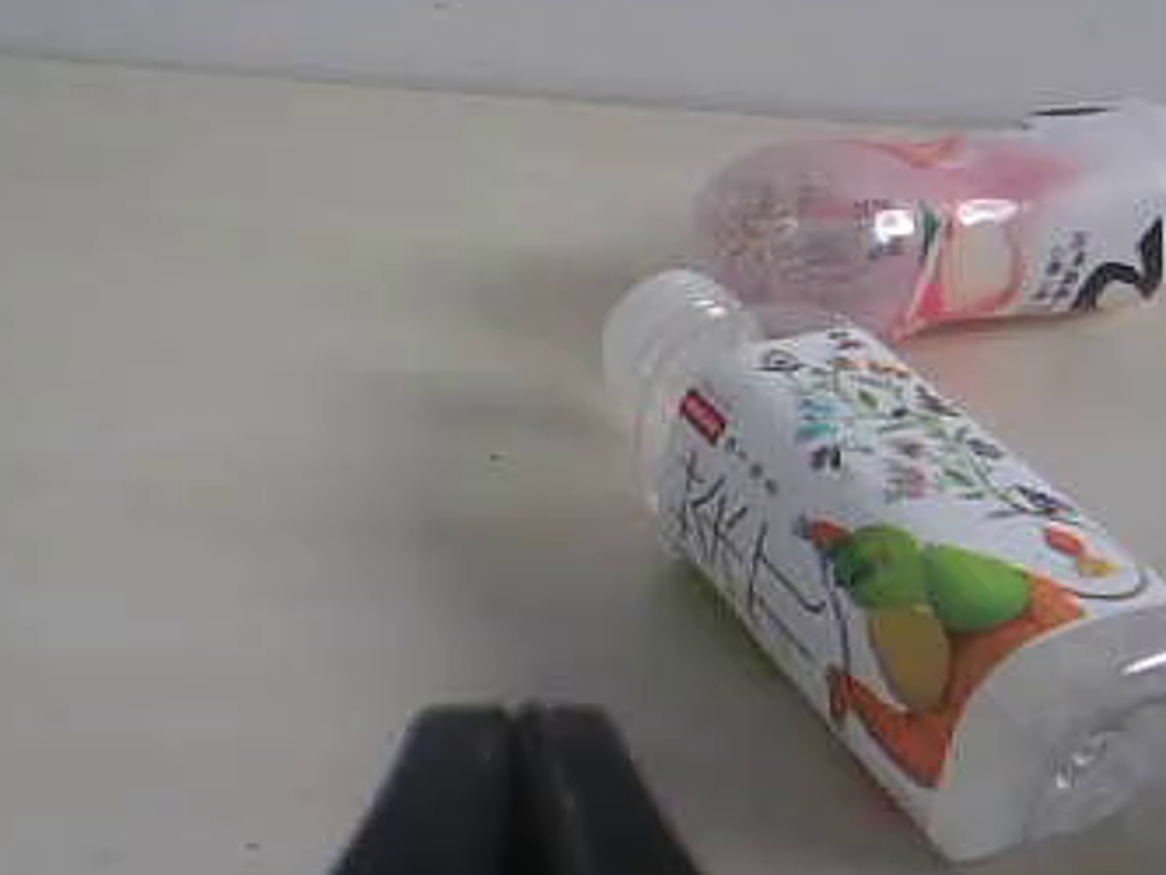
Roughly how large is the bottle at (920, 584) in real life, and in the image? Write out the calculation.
Actual size ≈ 17.9 cm
Opposite edges: (630, 294), (1130, 793)
Size in pixels = √((1130 - 630)² + (793 - 294)²) = 706 px
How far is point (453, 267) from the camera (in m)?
0.560
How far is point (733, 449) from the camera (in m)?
0.395
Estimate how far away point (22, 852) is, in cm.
34.8
